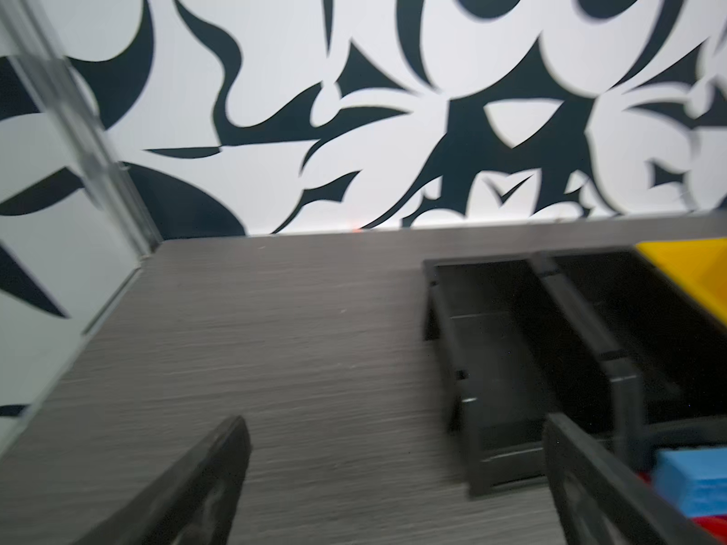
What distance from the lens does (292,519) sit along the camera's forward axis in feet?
0.78

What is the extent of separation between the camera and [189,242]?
0.51 m

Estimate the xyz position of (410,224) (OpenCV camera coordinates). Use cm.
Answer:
(8.6, -8.1, 53.6)

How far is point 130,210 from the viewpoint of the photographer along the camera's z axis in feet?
1.62

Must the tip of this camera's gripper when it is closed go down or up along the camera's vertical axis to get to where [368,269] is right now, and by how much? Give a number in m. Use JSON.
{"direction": "up", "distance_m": 0.052}

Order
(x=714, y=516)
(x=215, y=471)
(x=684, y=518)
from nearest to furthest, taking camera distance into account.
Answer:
(x=684, y=518) → (x=215, y=471) → (x=714, y=516)

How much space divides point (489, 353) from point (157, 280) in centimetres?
43.9

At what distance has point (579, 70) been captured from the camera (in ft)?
1.30

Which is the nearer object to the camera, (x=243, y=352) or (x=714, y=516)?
(x=714, y=516)

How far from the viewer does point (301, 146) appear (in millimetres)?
460

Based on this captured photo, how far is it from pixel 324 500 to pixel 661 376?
1.090 ft

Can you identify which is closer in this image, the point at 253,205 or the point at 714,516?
the point at 714,516

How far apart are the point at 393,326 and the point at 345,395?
0.09 metres

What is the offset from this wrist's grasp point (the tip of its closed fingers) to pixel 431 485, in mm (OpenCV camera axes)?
(47, 110, 147)

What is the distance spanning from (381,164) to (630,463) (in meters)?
0.43

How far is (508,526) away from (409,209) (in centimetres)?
40.8

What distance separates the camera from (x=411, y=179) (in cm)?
48.8

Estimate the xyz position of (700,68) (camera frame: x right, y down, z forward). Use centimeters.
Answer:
(49.4, -28.0, 39.1)

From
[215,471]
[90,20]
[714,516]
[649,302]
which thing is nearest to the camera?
[215,471]

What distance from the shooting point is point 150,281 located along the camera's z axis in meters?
0.44

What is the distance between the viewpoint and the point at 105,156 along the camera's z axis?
45.3 centimetres

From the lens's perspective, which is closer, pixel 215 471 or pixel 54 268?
pixel 215 471

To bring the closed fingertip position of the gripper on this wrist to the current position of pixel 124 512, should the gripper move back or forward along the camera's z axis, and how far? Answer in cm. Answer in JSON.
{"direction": "back", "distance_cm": 2.9}

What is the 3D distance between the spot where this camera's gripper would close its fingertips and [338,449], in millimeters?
198

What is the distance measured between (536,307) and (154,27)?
538mm

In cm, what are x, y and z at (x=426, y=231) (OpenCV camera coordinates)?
(10.8, -6.4, 50.0)

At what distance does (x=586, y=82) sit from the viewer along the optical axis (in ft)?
1.33
